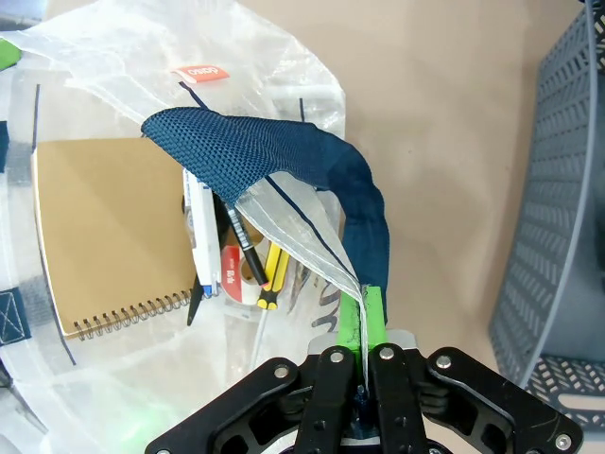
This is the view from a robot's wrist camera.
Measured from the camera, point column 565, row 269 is 12.5 cm away.
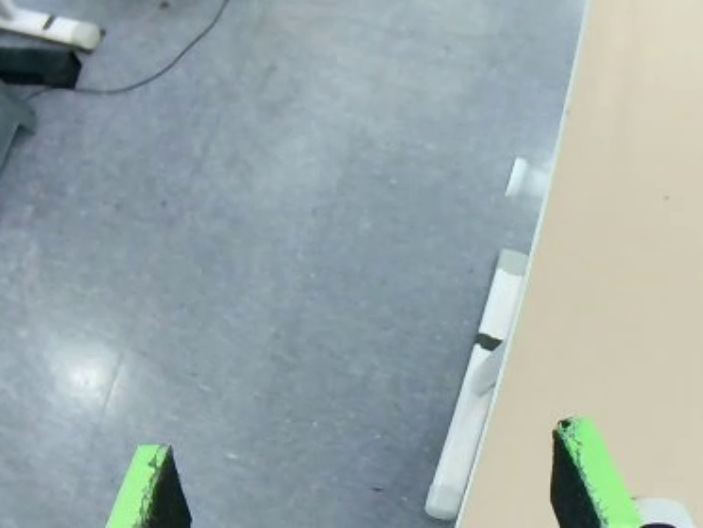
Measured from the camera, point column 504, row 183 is 141.9 cm away.
